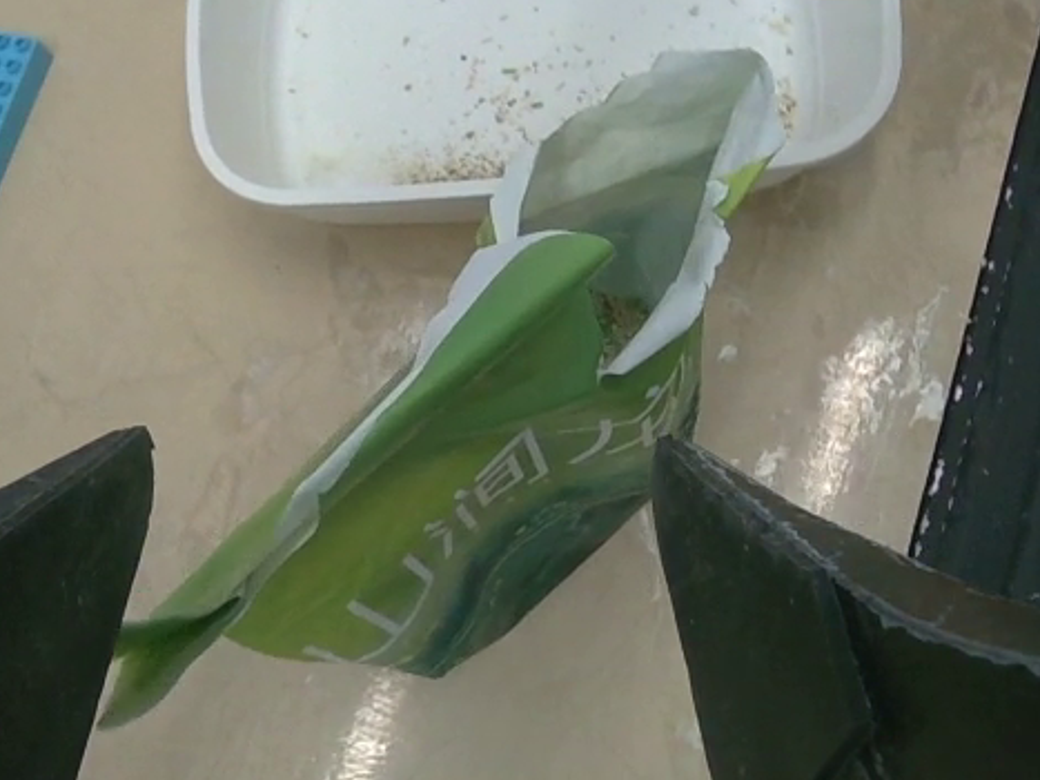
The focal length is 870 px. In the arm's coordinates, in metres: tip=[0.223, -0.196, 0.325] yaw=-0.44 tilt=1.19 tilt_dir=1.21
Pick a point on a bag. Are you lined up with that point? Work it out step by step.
Bag: pixel (499, 442)
Spot straight below the gripper: (499, 535)
Error right in the picture ≈ 0.008 m
Error up in the picture ≈ 0.017 m
Picture right, in the arm's axes = (cos(yaw), sin(yaw)) = (cos(-0.44), sin(-0.44)) = (0.905, -0.426)
Picture up, in the arm's axes = (-sin(yaw), cos(yaw)) = (0.426, 0.905)
Move = error right · picture right + error up · picture up = 0.008 · (0.905, -0.426) + 0.017 · (0.426, 0.905) = (0.014, 0.012) m
Target = tip + move = (0.223, -0.196) + (0.014, 0.012) = (0.237, -0.184) m
Distance to move = √(0.014² + 0.012²) = 0.018 m
Lined up (within 0.02 m)? 0.018 < 0.02, so yes
